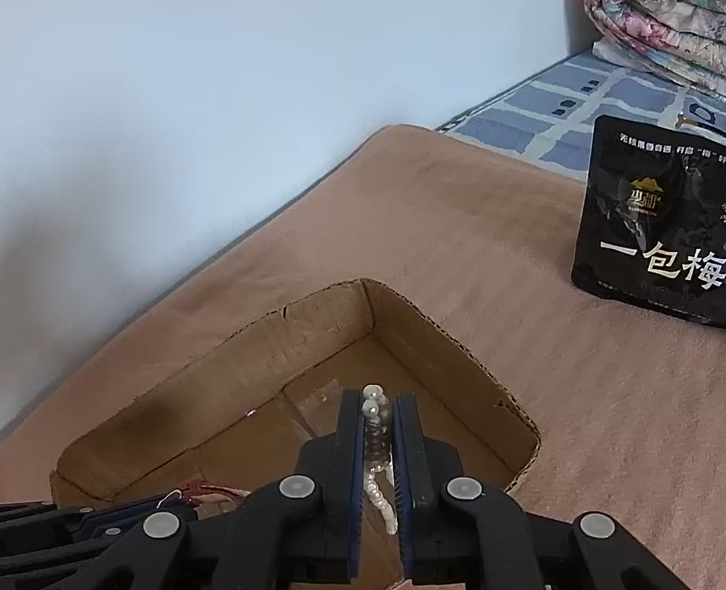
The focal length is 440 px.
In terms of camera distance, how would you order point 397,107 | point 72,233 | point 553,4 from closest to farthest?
point 72,233, point 397,107, point 553,4

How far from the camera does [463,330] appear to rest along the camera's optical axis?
326mm

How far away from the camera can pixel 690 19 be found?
1.871ft

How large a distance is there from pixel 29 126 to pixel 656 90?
3.224 ft

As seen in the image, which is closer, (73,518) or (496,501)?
(496,501)

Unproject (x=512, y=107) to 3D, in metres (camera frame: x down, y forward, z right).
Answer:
(-0.305, 0.635, 0.244)

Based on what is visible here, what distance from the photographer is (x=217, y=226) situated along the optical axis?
1.429 feet

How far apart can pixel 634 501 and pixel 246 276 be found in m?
0.369

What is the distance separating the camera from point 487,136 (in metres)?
0.562

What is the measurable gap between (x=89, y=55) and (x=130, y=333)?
0.833 feet

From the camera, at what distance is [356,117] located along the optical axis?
19.78 inches

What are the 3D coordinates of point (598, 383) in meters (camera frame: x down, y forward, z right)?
(0.063, 0.272, 0.167)

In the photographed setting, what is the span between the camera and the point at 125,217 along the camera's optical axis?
0.355m

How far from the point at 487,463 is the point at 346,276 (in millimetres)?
205

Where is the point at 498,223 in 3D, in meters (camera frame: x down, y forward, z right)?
(-0.070, 0.408, 0.132)

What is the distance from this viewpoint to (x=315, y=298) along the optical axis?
0.285 m

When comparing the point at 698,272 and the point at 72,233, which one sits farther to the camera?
the point at 72,233

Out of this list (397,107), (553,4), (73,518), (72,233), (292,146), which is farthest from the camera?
(553,4)

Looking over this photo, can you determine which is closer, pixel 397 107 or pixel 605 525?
pixel 605 525

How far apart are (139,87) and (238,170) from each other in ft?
0.464

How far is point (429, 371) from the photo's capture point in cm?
27.9

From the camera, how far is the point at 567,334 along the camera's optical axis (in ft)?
1.005

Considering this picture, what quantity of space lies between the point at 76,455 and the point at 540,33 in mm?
973
